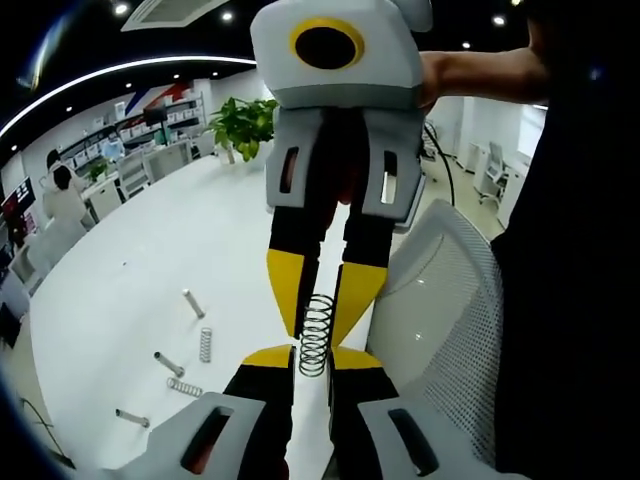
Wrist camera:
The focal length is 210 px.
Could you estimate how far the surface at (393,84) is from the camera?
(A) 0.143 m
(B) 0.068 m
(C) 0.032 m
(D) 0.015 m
B

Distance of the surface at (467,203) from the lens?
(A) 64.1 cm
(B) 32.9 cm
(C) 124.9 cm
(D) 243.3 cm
D

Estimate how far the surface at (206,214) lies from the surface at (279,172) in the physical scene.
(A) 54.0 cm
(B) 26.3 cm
A

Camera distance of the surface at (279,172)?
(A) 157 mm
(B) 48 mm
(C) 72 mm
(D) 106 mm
D

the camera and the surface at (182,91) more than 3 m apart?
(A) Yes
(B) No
A

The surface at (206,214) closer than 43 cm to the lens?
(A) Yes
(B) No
B

